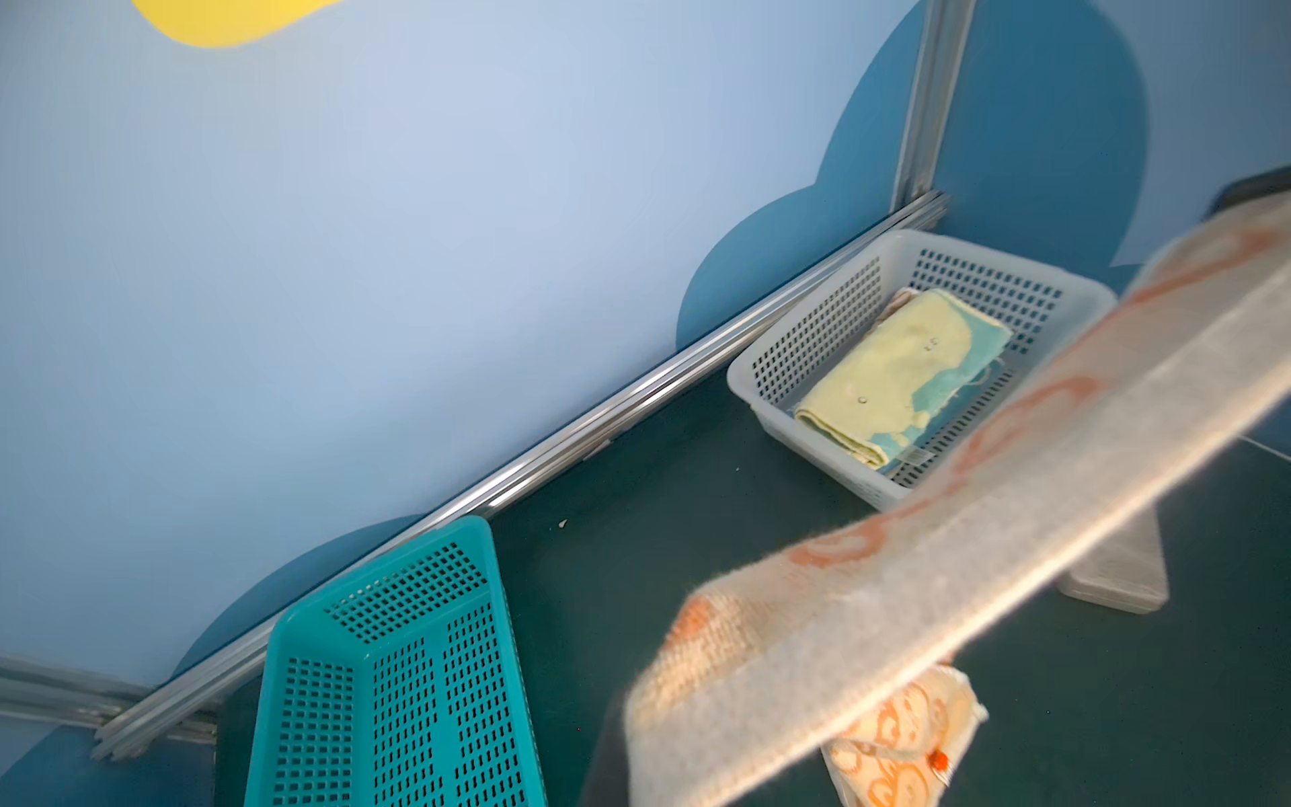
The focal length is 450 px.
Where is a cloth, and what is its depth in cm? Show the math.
Position in the image: (930, 348)
Endpoints: (866, 337), (940, 409)
Span in the image = sqrt((940 - 866)**2 + (409 - 337)**2) = 103 px
Actual span ~ 11.8 cm
Distance from the camera = focal length * actual span / span in the image = 450 * 11.8 / 103 = 51.6 cm
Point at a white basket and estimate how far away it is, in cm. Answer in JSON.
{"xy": [1037, 298], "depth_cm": 52.2}
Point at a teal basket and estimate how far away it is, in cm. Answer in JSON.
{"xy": [392, 721], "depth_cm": 49.9}
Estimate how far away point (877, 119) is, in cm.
59.2
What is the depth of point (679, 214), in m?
0.518
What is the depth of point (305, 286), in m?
0.376
